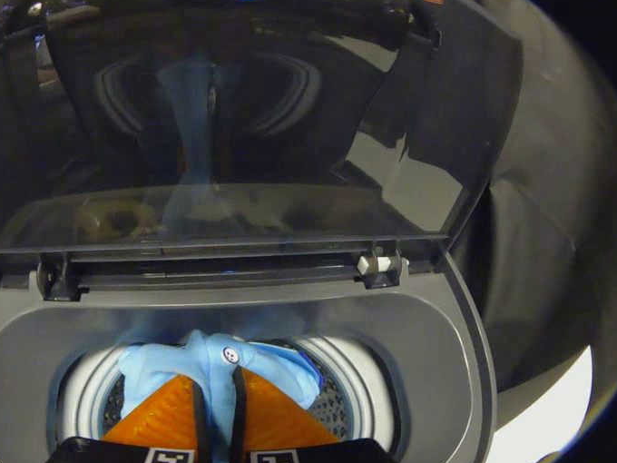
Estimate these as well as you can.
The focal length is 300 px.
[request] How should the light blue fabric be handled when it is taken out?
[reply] Grasp a gathered fold firmly and lift it straight up through the opening, taking care not to snag it on the rim.
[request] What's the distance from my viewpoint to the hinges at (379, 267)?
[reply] 200 mm
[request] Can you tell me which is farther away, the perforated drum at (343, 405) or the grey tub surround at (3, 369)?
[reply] the perforated drum
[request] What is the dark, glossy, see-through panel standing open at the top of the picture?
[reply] A raised machine lid.
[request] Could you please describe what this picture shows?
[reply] An orange-fingered gripper is positioned at a light blue fabric item in the opening of a top-loading washing machine whose dark, translucent lid is raised.
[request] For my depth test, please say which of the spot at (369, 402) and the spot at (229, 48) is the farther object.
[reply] the spot at (369, 402)
